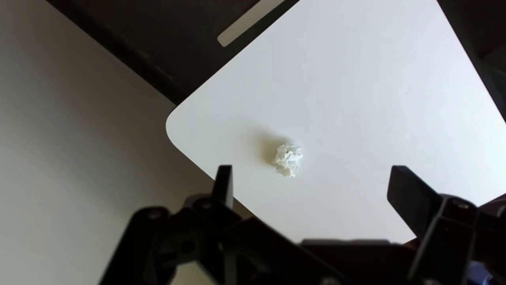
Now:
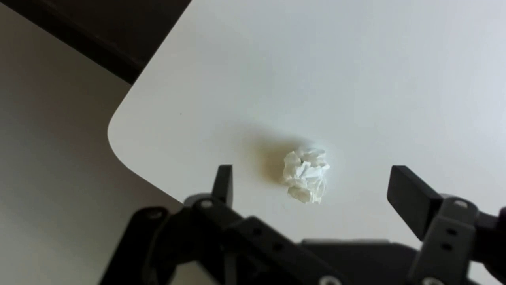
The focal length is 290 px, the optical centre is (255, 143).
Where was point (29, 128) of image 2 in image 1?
[72, 107]
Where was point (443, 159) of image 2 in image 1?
[367, 158]
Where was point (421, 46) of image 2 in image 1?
[358, 94]
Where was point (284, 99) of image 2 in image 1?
[281, 113]
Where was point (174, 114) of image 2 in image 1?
[214, 115]
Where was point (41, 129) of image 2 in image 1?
[80, 109]
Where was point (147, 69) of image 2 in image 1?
[204, 87]
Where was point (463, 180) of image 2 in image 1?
[378, 171]
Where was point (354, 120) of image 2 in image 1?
[319, 130]
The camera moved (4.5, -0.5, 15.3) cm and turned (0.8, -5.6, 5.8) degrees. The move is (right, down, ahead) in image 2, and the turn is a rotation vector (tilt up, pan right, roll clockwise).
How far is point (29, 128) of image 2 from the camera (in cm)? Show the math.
Match in image 1: (72, 107)
Lens distortion: small
Without the rotation = (72, 107) rotated by (-0.8, 5.6, -5.8) degrees = (107, 129)
Shift in x = 107 − 29 = 78 px
Pixels from centre = 107 − 255 = -148 px
Depth = (focal length × move right − pixels from centre × move ahead) ÷ shift = (290 × 4.5 − (-148) × 15.3) ÷ 78 = (1305 − (-2264.4)) ÷ 78 = 3569.4 ÷ 78 = 45.8 cm
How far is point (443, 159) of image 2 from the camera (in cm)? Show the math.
Match in image 1: (367, 158)
Lens distortion: small
Without the rotation = (367, 158) rotated by (-0.8, 5.6, -5.8) degrees = (402, 149)
Shift in x = 402 − 443 = -41 px
Pixels from centre = 402 − 255 = 147 px
Depth = (focal length × move right − pixels from centre × move ahead) ÷ shift = (290 × 4.5 − 147 × 15.3) ÷ (-41) = (1305 − 2249.1) ÷ (-41) = -944.1 ÷ (-41) = 23.0 cm
